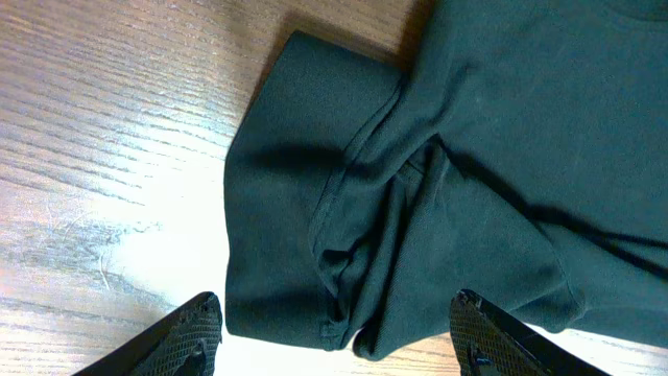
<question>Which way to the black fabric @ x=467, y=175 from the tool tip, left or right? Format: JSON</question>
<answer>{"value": "right"}</answer>
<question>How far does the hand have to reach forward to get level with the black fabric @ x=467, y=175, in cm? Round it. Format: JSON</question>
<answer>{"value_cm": 14}</answer>
